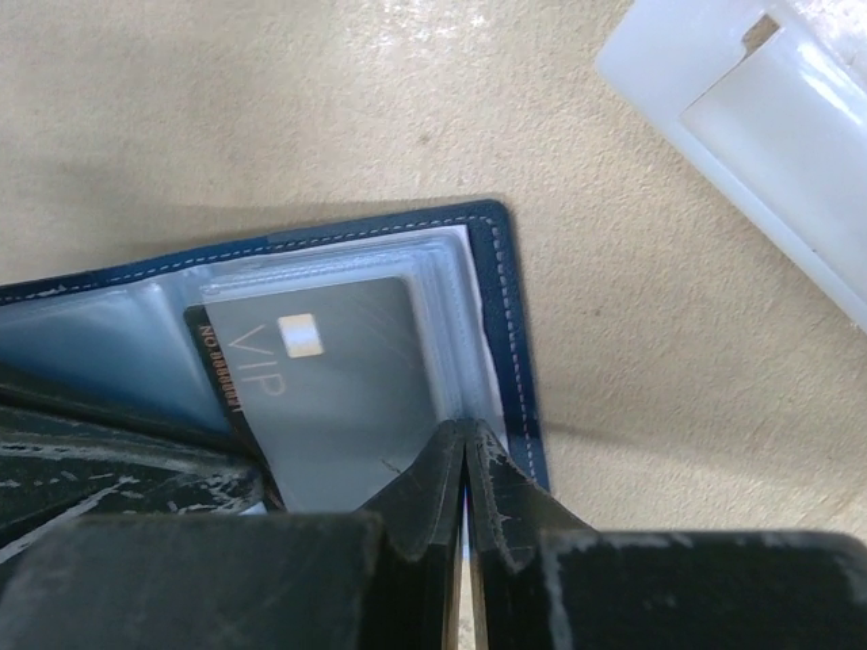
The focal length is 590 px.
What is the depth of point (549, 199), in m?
0.131
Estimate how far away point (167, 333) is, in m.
0.142
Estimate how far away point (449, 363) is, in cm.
14.1
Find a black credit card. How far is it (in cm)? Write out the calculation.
Location: (308, 351)
Opposite edges: (229, 417), (427, 375)
Size in pixels = √((427 - 229)² + (417 - 375)²) = 202 px
Physical size ≈ 5.3 cm
Distance from the camera = focal length × physical size / size in pixels = 590 × 5.3 / 202 = 15.5 cm
